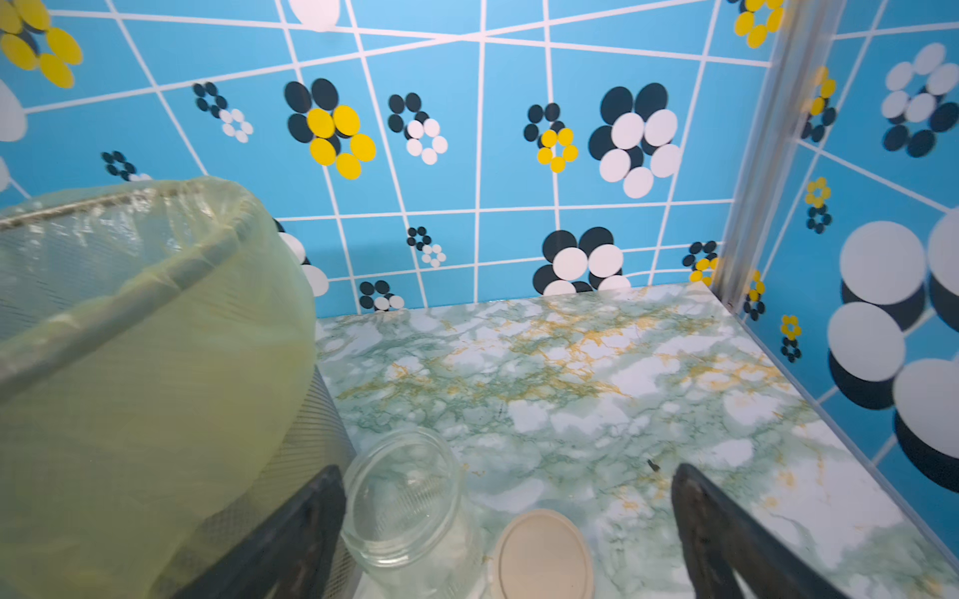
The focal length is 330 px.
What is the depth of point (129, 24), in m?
0.381
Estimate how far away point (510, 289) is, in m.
0.574
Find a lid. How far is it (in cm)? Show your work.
Position in the image: (542, 554)
Opposite edges: (494, 553), (590, 553)
Size in pixels = 590 - 494 = 96 px
Physical size ≈ 7.6 cm
Depth = focal length × physical size / size in pixels = 330 × 7.6 / 96 = 26.1 cm
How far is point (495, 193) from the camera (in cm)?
48.7
